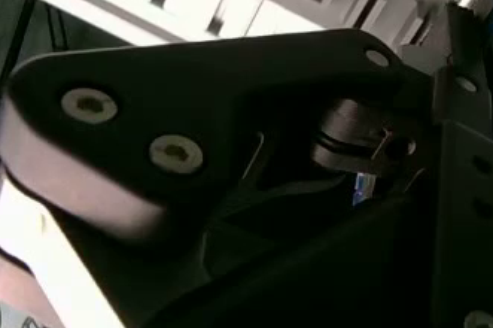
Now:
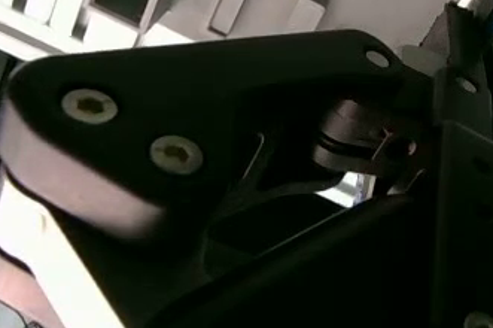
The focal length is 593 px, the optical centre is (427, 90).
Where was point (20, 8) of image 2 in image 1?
out of view
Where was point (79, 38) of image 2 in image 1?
out of view
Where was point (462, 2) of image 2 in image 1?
out of view
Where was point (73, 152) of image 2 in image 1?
on the gripper
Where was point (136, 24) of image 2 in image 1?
out of view
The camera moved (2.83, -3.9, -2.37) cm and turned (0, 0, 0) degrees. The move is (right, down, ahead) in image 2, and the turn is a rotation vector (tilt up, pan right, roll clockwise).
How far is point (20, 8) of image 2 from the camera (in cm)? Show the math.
Match in image 1: out of view, so can't triangulate
Depth: about 39.5 cm
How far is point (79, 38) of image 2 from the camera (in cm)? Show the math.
Match in image 1: out of view, so can't triangulate
Depth: about 40.7 cm
